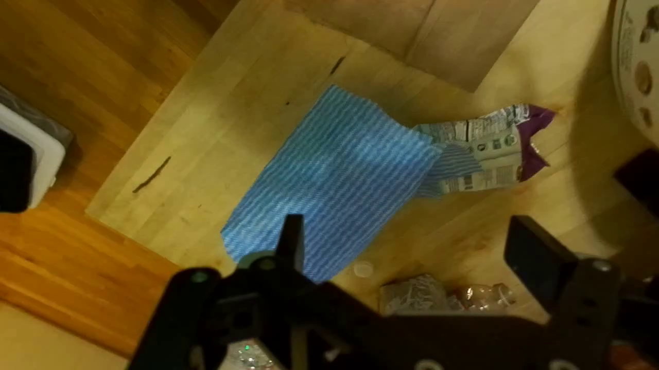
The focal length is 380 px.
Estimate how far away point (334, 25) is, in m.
0.356
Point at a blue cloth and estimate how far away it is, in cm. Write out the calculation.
Pixel: (348, 167)
Edge pixels: (276, 154), (376, 233)
Size in the image = √((376 - 276)² + (233 - 154)²) = 127 px
Real size ≈ 11.0 cm
Distance = focal length × real size / size in the image = 380 × 11.0 / 127 = 32.9 cm
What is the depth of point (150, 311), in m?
2.150
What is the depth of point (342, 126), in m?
0.323
